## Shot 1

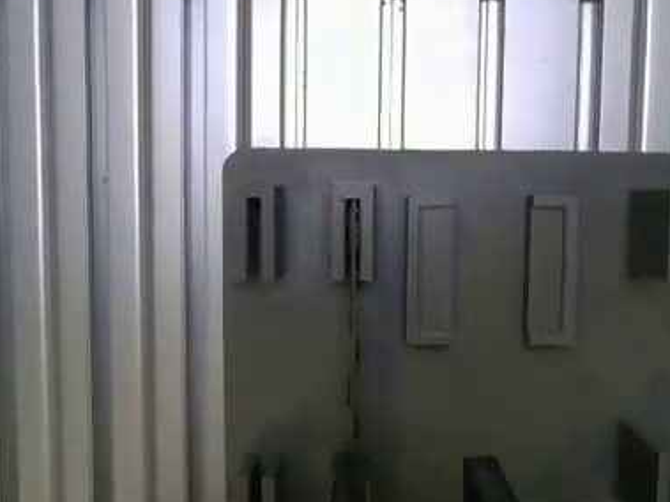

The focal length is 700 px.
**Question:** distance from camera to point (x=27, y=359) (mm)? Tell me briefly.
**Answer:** Roughly 292 millimetres.

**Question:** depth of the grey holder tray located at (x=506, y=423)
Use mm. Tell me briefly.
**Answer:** It's about 277 millimetres away.

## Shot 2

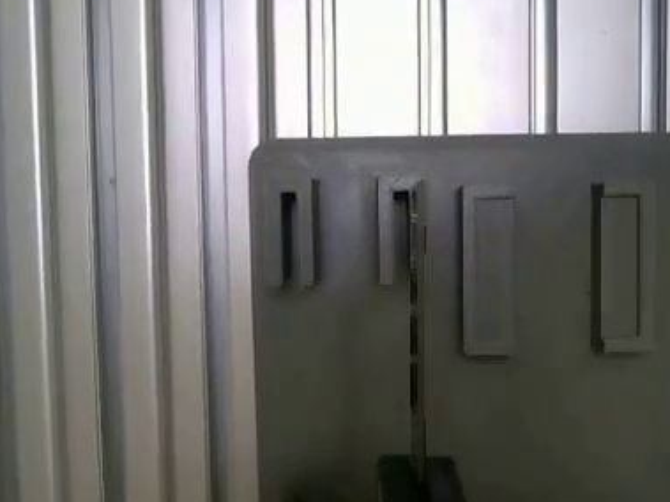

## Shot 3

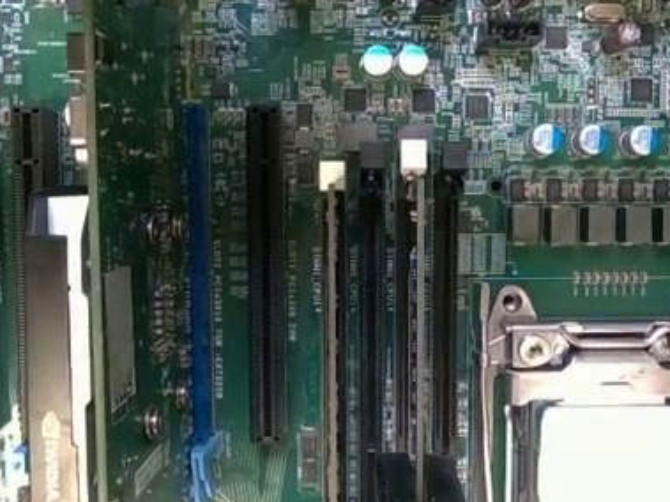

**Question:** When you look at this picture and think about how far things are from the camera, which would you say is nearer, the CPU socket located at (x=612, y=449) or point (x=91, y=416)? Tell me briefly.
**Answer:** Closer: point (x=91, y=416)

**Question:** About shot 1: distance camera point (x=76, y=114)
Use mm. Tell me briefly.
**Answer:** It's 287 millimetres away.

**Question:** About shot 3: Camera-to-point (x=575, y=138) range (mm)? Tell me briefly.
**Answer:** Close to 187 millimetres.

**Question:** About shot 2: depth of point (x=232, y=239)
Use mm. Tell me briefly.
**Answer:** Somewhere near 252 millimetres.

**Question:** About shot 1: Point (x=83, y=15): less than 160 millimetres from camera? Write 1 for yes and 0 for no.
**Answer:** 0

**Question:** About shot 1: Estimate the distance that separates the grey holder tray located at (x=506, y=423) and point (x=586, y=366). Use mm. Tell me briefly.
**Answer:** About 39 millimetres.

